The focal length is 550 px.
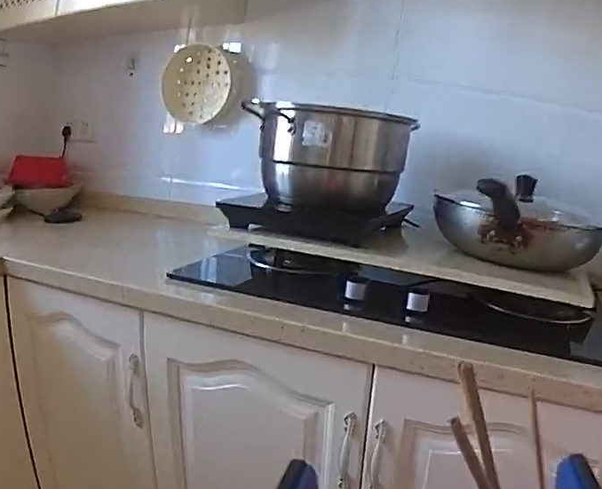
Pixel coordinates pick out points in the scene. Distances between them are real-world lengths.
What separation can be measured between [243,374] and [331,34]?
86.6 centimetres

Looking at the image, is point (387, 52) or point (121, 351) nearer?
point (121, 351)

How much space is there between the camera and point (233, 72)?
1.371 metres

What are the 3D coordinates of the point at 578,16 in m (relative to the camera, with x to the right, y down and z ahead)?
(0.581, -0.542, 1.047)

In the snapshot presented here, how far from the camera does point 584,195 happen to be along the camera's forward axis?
3.609 ft

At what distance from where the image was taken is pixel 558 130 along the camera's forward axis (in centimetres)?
110.5

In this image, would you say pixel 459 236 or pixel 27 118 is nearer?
pixel 459 236

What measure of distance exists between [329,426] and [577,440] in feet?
1.186

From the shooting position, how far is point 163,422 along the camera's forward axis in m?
0.925

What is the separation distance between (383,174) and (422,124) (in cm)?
33.3

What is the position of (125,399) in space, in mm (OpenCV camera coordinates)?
(-336, 270, 956)

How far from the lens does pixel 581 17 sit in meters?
1.045

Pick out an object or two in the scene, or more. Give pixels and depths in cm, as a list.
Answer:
- black cooker [314,216]: 93.4 cm

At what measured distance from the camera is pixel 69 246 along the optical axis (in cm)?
114.4

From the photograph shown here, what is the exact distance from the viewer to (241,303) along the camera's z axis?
2.763ft

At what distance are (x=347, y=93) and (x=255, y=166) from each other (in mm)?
308

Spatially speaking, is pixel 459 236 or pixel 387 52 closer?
pixel 459 236

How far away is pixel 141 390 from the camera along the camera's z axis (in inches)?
36.67
